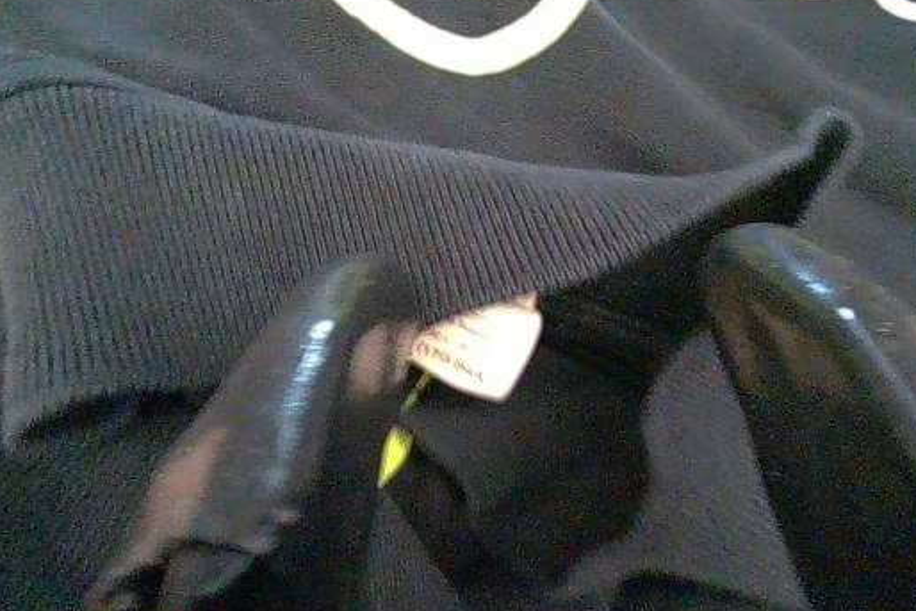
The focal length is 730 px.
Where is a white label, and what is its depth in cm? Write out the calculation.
Position in the image: (476, 351)
Edge pixels: (453, 388), (494, 305)
Span in pixels = √((494 - 453)² + (388 - 305)²) = 93 px
Actual span ≈ 1.4 cm
Distance from the camera = focal length × actual span / span in pixels = 730 × 1.4 / 93 = 11.0 cm
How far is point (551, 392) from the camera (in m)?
0.12
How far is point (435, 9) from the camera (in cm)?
14.7
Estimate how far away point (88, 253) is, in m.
0.10
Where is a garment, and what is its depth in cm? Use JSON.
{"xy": [334, 105], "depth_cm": 13.8}
